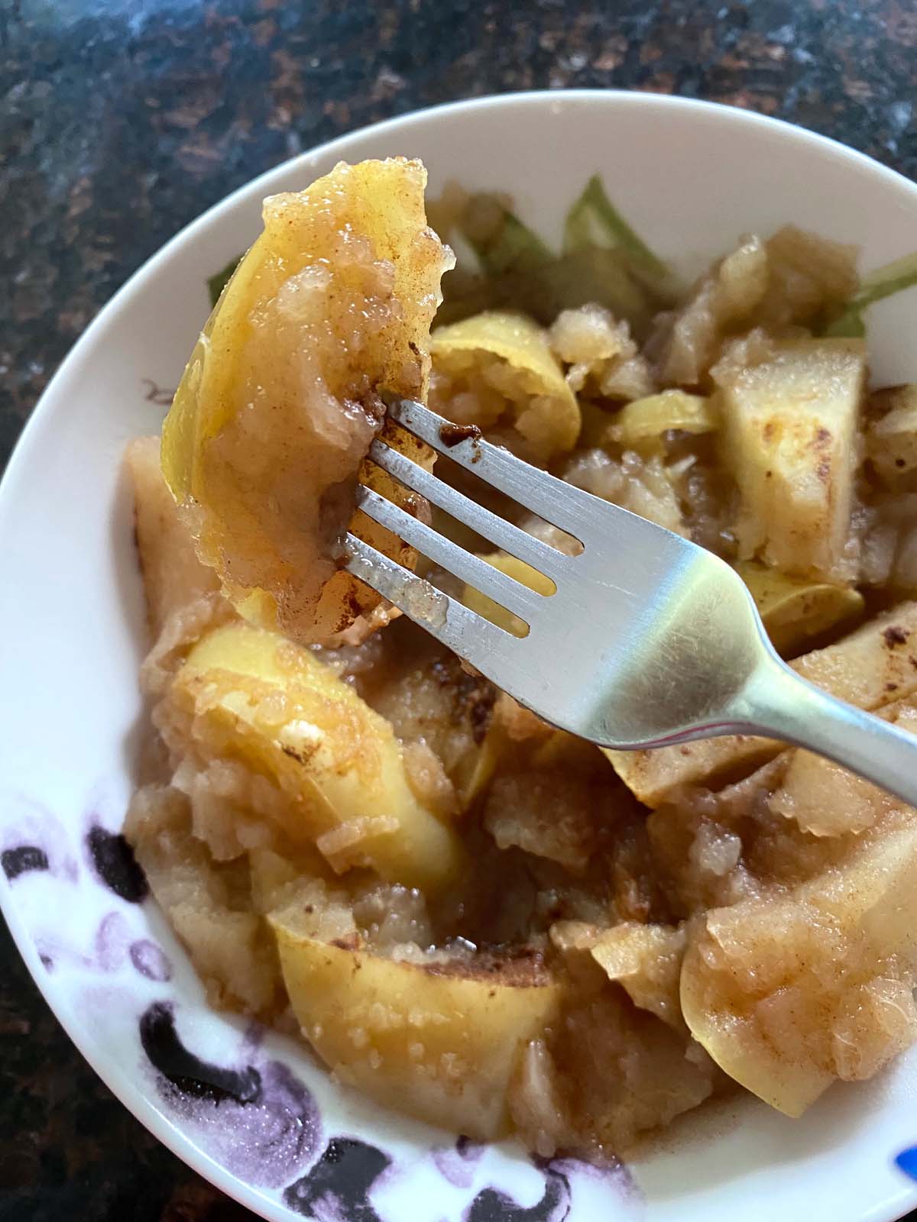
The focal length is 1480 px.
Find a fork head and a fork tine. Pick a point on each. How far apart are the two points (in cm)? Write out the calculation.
Fork head: pixel (599, 612), depth ≈ 18.2 cm
Fork tine: pixel (499, 470), depth ≈ 18.8 cm
Difference across the image ≈ 2.2 cm
Depth difference = 18.8 − 18.2 = 0.6 cm
Straight-line distance = √(difference across the image² + depth difference²) = √(2.2² + 0.6²) = 2.3 cm
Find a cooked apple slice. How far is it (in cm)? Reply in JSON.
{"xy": [306, 392], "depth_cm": 17.9}
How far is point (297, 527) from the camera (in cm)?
18.9
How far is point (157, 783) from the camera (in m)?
0.229
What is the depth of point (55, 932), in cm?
20.7
